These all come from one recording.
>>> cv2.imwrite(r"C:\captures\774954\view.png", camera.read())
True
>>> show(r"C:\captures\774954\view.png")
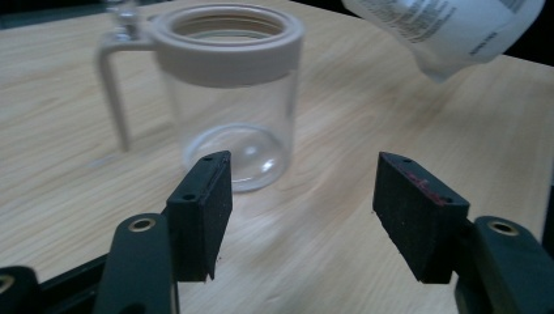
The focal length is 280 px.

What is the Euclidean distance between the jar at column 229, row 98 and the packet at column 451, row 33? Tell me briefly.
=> About 7.1 inches, straight-line.
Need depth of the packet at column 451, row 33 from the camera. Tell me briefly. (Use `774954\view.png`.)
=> Looks like 8.2 inches.
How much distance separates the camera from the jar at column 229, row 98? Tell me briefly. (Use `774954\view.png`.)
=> It's 5.5 inches away.
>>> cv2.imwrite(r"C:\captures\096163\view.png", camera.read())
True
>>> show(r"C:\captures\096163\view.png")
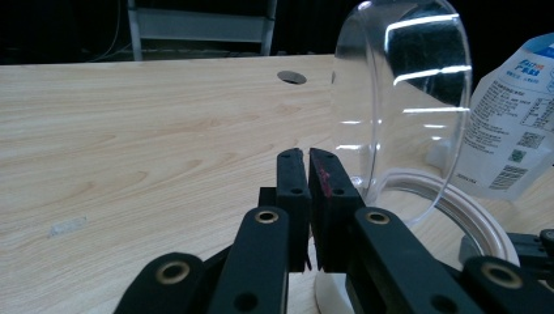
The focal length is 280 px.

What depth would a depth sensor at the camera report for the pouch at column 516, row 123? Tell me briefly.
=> Roughly 11.4 inches.
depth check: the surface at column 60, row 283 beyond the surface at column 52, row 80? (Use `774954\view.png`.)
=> No
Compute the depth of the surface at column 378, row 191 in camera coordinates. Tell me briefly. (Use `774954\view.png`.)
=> Looks like 3.8 inches.
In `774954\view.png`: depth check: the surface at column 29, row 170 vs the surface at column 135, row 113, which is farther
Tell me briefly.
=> The surface at column 135, row 113 sits farther back.
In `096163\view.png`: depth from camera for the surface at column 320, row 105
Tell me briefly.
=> Roughly 16.3 inches from the viewpoint.
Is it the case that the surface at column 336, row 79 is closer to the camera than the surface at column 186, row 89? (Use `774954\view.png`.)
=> No
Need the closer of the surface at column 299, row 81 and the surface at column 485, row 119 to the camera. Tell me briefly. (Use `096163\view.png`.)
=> The surface at column 485, row 119 sits closer.
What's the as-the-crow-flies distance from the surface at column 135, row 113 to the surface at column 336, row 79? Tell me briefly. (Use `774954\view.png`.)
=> 8.1 inches or so.
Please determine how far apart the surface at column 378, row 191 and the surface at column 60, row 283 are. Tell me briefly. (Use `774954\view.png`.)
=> About 3.5 inches apart.
